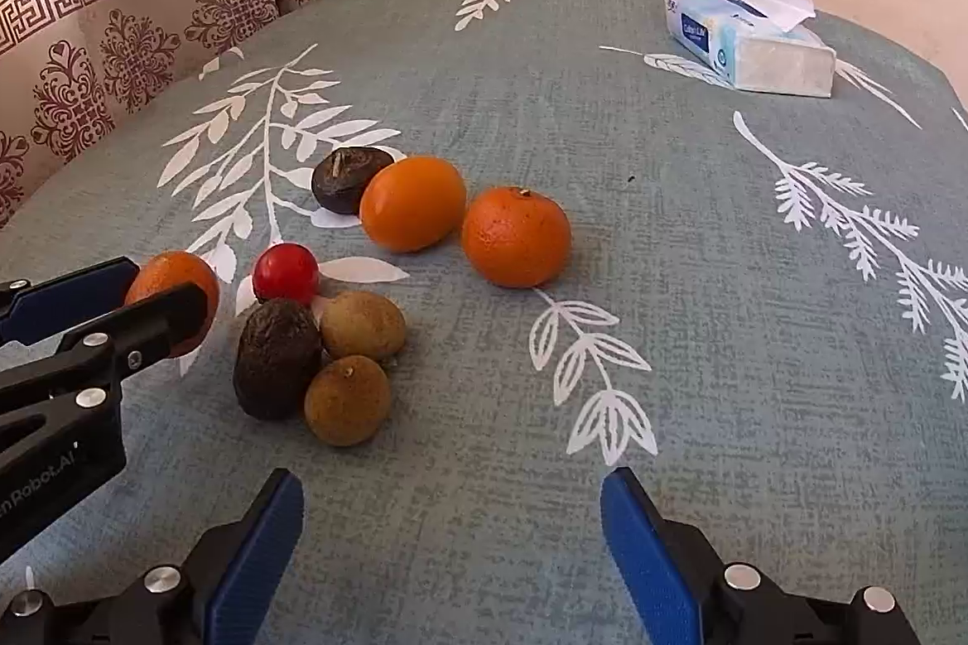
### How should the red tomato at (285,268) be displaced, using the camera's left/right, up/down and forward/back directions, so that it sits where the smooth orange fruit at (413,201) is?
Right 4.8 cm; up 2.7 cm; forward 0.7 cm.

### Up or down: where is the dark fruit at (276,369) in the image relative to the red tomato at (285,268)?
Down.

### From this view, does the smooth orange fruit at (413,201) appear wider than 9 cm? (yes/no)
No.

